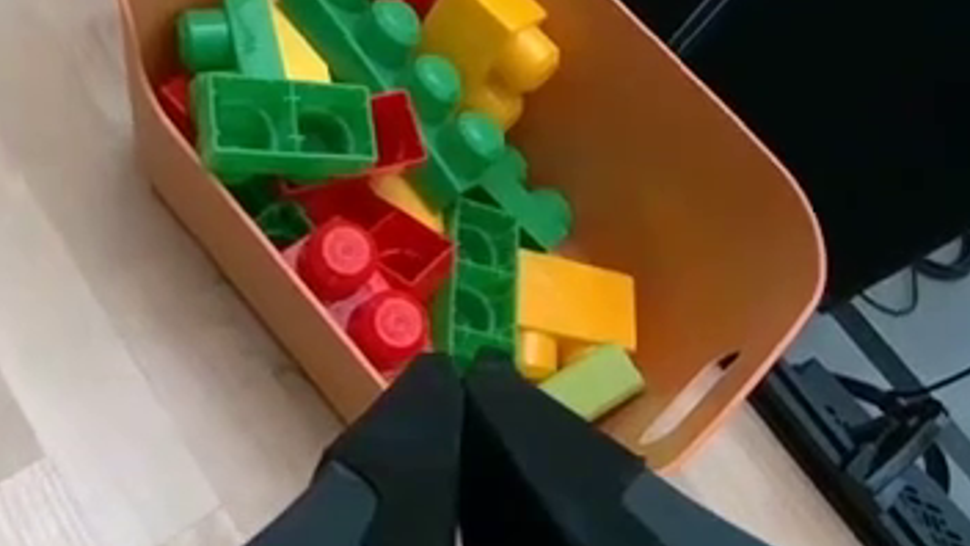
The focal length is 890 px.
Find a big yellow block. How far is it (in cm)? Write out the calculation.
Pixel: (577, 296)
Edge pixels: (571, 340), (583, 264)
Size in the image = √((583 − 571)² + (340 − 264)²) = 77 px
True size ≈ 3.7 cm
Distance = focal length × true size ÷ size in the image = 890 × 3.7 ÷ 77 = 42.8 cm
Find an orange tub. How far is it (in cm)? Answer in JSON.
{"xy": [693, 213], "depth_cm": 38.9}
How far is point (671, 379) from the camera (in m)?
0.38
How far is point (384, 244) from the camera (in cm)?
37.6
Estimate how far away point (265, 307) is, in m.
0.37
